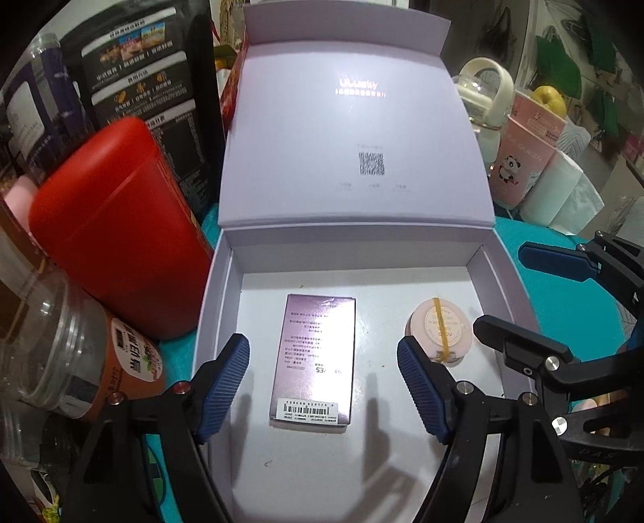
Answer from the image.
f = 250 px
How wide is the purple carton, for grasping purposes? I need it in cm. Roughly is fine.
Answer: about 5 centimeters
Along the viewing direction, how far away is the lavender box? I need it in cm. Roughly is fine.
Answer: about 14 centimeters
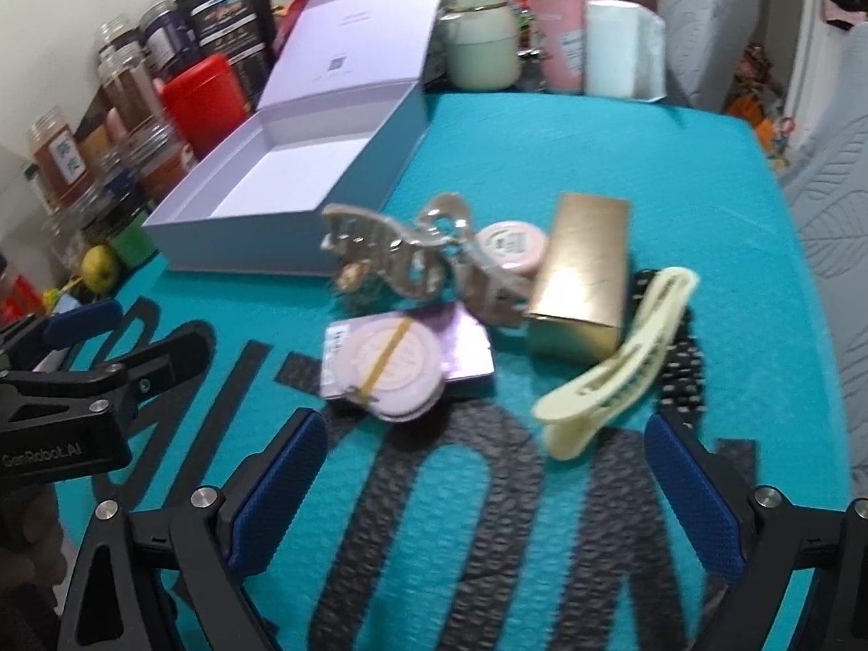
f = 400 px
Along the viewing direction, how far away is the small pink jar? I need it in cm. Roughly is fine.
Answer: about 24 centimeters
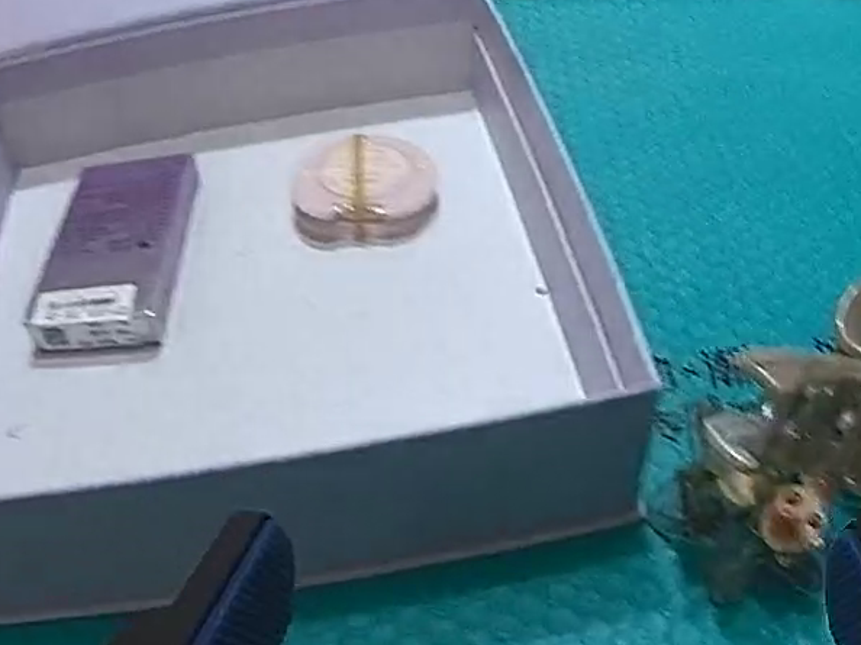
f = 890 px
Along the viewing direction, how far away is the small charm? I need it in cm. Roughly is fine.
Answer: about 21 centimeters
